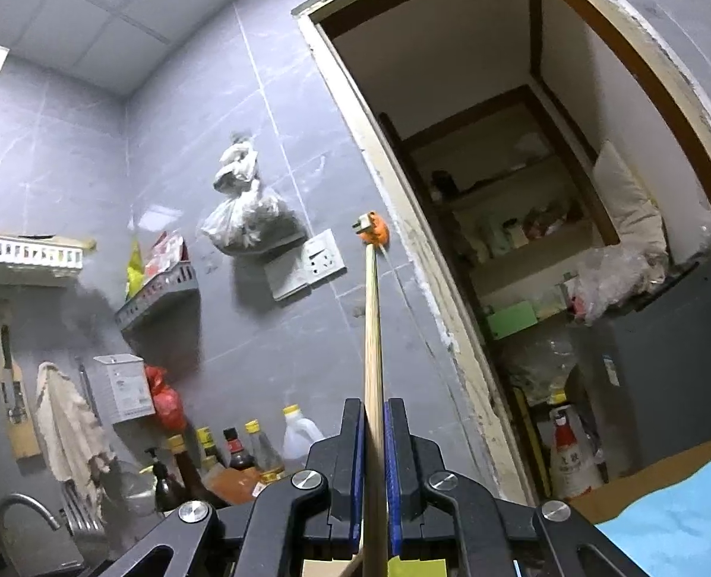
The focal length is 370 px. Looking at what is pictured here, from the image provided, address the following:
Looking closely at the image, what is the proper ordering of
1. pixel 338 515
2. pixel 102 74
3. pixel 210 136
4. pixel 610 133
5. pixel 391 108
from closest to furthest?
pixel 338 515
pixel 210 136
pixel 102 74
pixel 610 133
pixel 391 108

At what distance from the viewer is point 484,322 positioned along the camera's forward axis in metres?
1.463

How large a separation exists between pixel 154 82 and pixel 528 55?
173.6cm

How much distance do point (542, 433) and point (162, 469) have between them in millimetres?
1596

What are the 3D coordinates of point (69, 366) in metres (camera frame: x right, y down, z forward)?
(-0.672, 0.166, 0.644)

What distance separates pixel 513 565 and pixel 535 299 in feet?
6.061

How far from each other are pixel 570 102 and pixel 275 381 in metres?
1.728

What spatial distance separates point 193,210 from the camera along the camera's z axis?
87.8cm

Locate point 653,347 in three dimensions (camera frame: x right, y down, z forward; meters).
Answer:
(0.798, 0.143, 0.730)

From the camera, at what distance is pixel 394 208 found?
2.226 ft

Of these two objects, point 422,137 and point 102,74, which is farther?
point 422,137

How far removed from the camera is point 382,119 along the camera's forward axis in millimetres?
1551

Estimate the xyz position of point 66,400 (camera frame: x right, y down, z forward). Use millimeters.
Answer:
(-629, 227, 578)

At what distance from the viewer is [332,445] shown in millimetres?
94

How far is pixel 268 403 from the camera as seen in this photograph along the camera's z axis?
752 millimetres

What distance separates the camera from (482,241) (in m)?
1.826

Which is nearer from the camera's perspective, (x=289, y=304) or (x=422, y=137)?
(x=289, y=304)

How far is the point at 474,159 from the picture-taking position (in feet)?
6.146

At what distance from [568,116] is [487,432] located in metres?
1.646

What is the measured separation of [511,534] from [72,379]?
0.912 m

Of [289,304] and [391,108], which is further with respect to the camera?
[391,108]

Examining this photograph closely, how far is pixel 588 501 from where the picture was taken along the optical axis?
0.311 meters

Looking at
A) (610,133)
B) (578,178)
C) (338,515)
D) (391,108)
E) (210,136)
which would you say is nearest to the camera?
(338,515)
